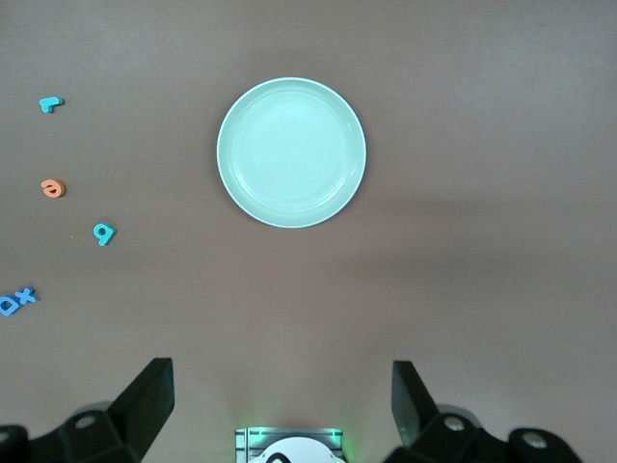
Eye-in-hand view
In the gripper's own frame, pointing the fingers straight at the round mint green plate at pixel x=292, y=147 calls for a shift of 1 cm left and 14 cm up.
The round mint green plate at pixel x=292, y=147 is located 39 cm from the end effector's fingertips.
